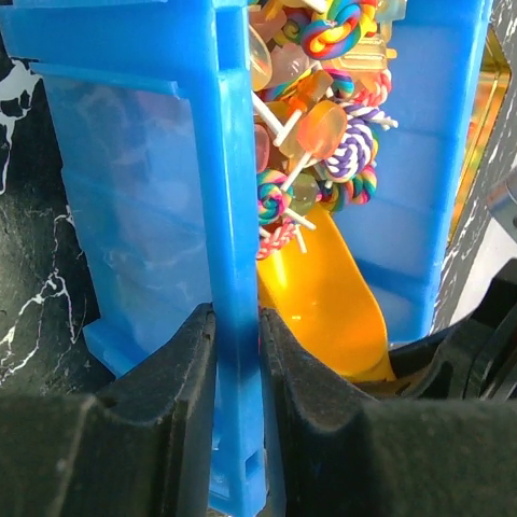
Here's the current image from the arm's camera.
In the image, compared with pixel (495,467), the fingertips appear higher.
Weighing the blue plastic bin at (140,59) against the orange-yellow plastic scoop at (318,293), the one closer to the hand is the blue plastic bin.
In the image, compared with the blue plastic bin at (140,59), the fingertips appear lower.
